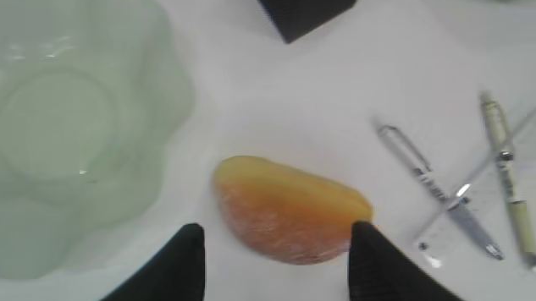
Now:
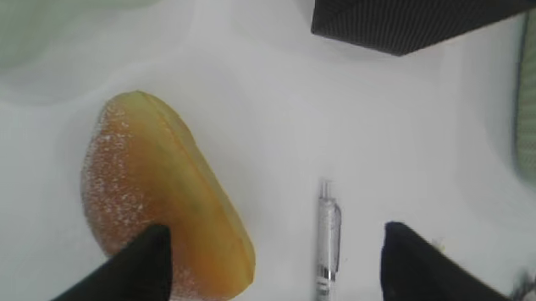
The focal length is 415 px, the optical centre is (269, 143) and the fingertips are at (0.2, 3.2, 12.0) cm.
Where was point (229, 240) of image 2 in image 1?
[336, 195]
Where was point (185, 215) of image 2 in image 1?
[300, 201]
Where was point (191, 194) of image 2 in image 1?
[294, 188]
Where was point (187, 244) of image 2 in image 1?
[315, 215]
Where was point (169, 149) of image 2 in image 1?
[262, 175]
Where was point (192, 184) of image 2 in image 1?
[290, 183]
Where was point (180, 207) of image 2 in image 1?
[294, 199]
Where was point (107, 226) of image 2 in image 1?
[266, 238]
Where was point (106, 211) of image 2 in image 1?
[258, 231]
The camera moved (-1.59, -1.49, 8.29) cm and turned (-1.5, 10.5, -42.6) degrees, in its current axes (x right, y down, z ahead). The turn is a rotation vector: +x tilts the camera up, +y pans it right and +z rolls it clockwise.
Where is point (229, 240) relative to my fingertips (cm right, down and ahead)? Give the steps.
In image 1: (336, 195)
Lens distortion: small
Corrected for the turn = (336, 195) rotated by (1.5, -10.5, 42.6) degrees = (218, 189)
Disparity in y = 189 - 240 = -51 px
Pixels from centre = 189 - 143 = 46 px
Depth = (focal length * move down - pixels from centre * move ahead) / disparity = (415 * (-1.49) - 46 * 8.29) / (-51) = (-618.35 - 381.34) / (-51) = -999.69 / (-51) = 19.6 cm
Right of the camera = (x - centre x) * depth / focal length = (229 - 269) * 19.6 / 415 = -1.9 cm
Down from the camera = (y - centre y) * depth / focal length = (240 - 143) * 19.6 / 415 = 4.6 cm
From the fingertips = (right, down, depth) - fingertips = (-1.9, 4.6, 19.6) - (0.2, 3.2, 12.0) = (-2.1, 1.4, 7.6) cm
Between the fingers? no
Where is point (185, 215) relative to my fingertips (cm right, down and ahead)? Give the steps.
In image 1: (300, 201)
Lens distortion: small
Corrected for the turn = (300, 201) rotated by (1.5, -10.5, 42.6) degrees = (186, 170)
Disparity in y = 170 - 215 = -45 px
Pixels from centre = 170 - 143 = 27 px
Depth = (focal length * move down - pixels from centre * move ahead) / disparity = (415 * (-1.49) - 27 * 8.29) / (-45) = (-618.35 - 223.83) / (-45) = -842.18 / (-45) = 18.7 cm
Right of the camera = (x - centre x) * depth / focal length = (185 - 269) * 18.7 / 415 = -3.8 cm
Down from the camera = (y - centre y) * depth / focal length = (215 - 143) * 18.7 / 415 = 3.2 cm
From the fingertips = (right, down, depth) - fingertips = (-3.8, 3.2, 18.7) - (0.2, 3.2, 12.0) = (-4.0, 0.0, 6.7) cm
Between the fingers? no
